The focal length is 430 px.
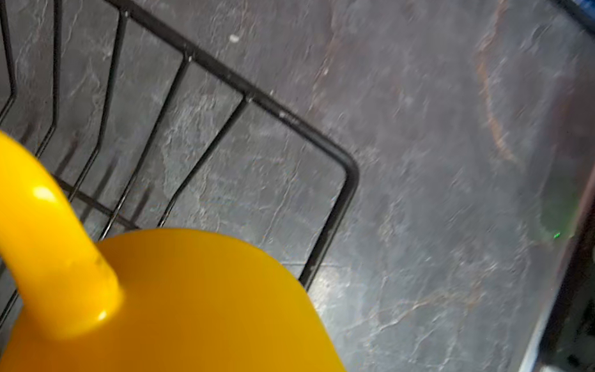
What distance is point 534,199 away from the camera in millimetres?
371

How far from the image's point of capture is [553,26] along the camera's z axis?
399 millimetres

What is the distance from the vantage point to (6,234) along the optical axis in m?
0.058

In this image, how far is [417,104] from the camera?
1.121 feet

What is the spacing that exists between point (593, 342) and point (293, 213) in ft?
0.764

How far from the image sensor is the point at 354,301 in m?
0.299

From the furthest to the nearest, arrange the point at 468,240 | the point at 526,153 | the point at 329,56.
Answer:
the point at 526,153 → the point at 468,240 → the point at 329,56

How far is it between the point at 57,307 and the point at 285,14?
0.905 ft

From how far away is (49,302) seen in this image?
6.4cm

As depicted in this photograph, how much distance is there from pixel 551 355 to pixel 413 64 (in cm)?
21.2

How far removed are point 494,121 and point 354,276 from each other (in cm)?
15.1

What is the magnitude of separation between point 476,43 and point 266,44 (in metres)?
0.157

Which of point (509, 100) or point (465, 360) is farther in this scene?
point (509, 100)

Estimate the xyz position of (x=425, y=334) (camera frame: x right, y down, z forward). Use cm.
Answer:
(8.3, 9.6, 31.8)

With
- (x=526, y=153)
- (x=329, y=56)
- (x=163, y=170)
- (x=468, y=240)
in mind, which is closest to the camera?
(x=163, y=170)

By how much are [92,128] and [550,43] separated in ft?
1.110

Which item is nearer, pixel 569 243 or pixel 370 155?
pixel 370 155

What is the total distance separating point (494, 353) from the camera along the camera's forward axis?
338 millimetres

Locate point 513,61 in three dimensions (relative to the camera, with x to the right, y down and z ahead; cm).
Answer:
(14.6, -8.0, 38.0)

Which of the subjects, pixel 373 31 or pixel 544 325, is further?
pixel 544 325

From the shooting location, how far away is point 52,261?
0.204ft

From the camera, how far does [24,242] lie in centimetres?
5.9

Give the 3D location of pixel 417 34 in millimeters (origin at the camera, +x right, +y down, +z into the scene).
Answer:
(76, -95, 350)
